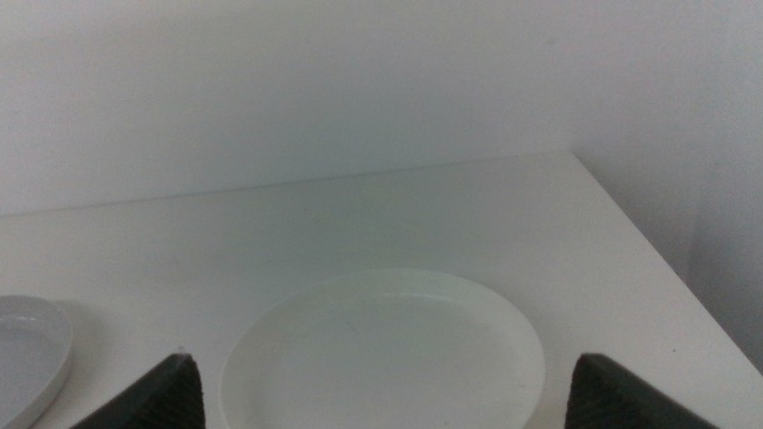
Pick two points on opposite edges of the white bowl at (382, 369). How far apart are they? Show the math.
Real span ≈ 18.2 cm
Edge pixels: (224, 374), (545, 374)
Span in pixels = 545 − 224 = 321 px
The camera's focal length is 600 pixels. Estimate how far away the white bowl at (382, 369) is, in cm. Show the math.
Distance = focal length × real span / span in pixels = 600 × 18.2 / 321 = 34.0 cm
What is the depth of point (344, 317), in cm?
41.2
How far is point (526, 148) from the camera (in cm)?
63.3
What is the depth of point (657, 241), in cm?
68.9
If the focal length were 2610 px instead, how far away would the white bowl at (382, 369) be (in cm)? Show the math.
Distance = focal length × real span / span in pixels = 2610 × 18.2 / 321 = 148.0 cm
